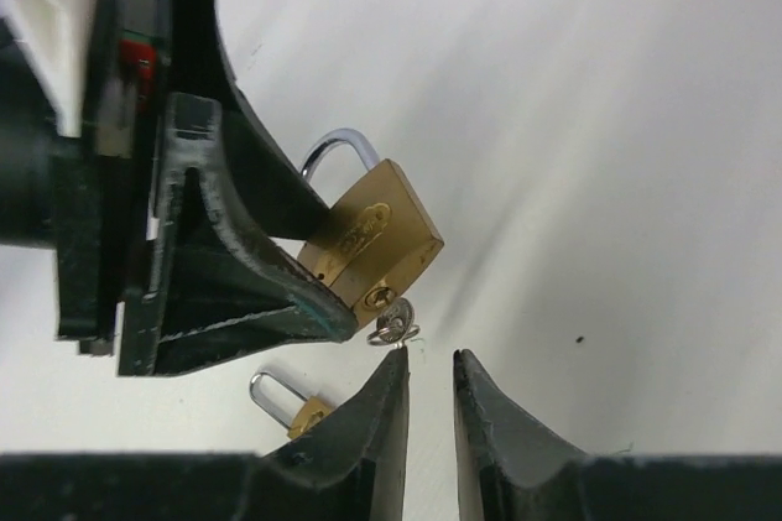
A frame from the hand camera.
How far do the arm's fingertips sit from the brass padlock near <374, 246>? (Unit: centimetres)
8.4 cm
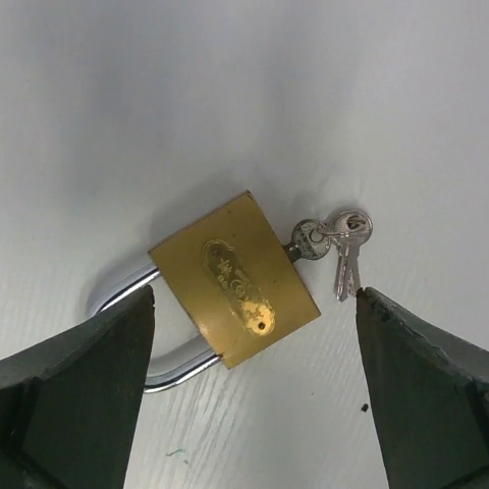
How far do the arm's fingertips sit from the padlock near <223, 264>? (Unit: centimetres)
3.9 cm
